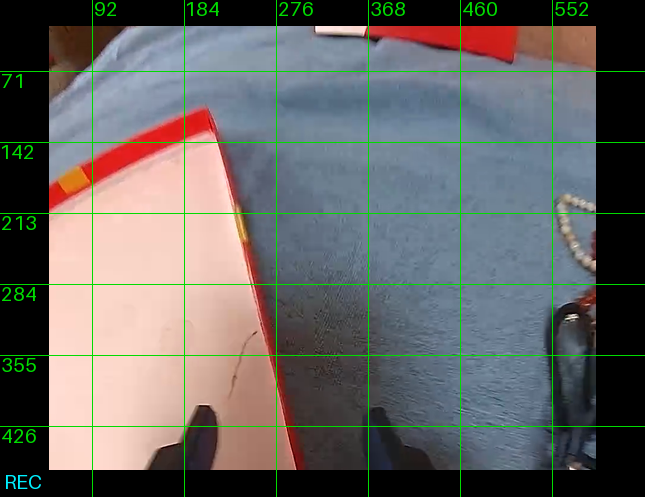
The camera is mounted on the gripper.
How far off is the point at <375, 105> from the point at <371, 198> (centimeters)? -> 10.2 centimeters.
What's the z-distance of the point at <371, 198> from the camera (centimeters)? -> 20.5 centimeters.
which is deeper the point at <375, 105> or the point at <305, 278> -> The point at <375, 105>.
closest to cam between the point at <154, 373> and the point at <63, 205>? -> The point at <154, 373>.
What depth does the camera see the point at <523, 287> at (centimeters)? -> 15.7 centimeters.
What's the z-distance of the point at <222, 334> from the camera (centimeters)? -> 15.5 centimeters.
